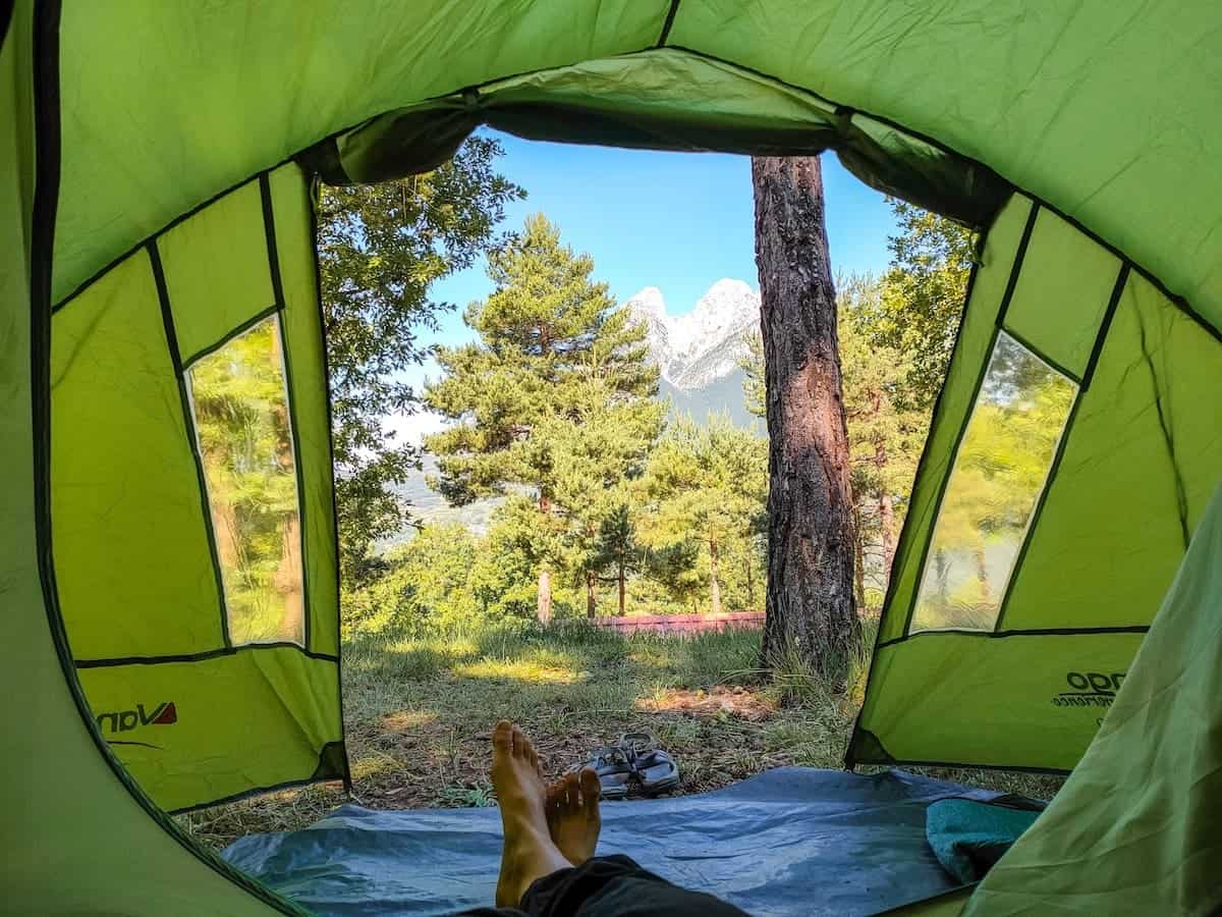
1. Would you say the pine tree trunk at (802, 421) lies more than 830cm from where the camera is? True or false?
false
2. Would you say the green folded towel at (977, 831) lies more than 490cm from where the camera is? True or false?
false
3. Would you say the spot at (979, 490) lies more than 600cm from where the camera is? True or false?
false
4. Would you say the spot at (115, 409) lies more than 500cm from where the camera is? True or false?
false
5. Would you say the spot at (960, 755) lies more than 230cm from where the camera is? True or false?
true
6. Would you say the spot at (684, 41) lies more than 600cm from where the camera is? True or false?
false
